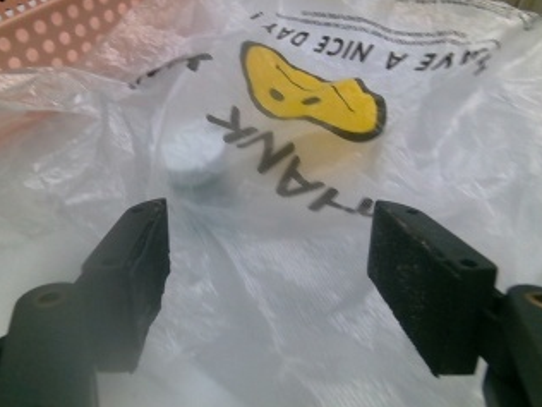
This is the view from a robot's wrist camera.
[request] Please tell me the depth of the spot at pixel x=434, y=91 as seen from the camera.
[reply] 26.4 cm
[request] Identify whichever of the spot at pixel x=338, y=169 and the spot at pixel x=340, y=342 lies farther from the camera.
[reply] The spot at pixel x=338, y=169
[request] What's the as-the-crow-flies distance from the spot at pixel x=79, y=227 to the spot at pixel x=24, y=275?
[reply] 4.2 cm
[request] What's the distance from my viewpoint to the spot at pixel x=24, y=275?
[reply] 20.8 cm
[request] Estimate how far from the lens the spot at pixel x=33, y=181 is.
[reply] 25.7 cm
